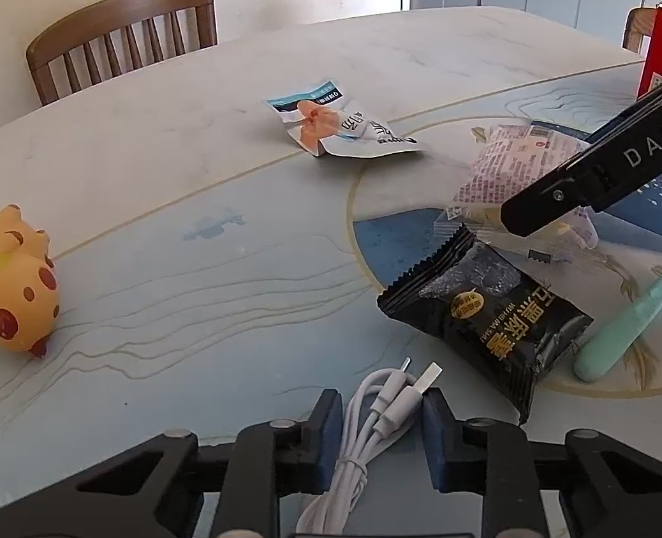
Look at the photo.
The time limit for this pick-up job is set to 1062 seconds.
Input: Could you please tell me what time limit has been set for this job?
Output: 1062 seconds
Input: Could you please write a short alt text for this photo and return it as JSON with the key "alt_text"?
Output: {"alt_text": "A robot gripper around a bundled white cable, with snack packets and a yellow toy nearby"}
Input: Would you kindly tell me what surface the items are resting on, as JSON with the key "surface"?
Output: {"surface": "a tabletop with a white and pale blue marble-like design"}
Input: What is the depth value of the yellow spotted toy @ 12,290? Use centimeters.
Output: 18.0 centimetres.
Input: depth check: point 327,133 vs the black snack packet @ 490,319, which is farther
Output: Point 327,133.
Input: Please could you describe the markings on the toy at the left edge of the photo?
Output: It has dark red spots of different sizes.
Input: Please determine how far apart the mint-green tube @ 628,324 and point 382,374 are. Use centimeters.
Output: 11.1 centimetres.
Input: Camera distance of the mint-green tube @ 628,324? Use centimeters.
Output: 17.8 centimetres.
